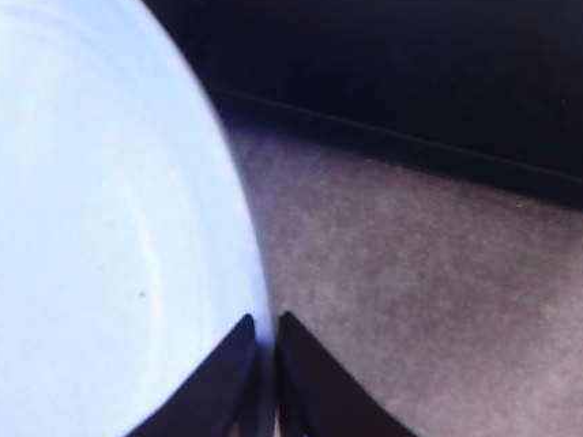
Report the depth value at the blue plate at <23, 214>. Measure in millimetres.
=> 173 mm
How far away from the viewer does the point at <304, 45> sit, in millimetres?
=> 259 mm
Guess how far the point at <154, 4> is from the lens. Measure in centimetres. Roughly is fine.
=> 29 cm
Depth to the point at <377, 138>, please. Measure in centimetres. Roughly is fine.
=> 24 cm
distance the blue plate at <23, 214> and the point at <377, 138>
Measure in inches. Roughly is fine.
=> 5 in
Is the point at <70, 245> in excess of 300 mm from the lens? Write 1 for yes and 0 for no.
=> 0
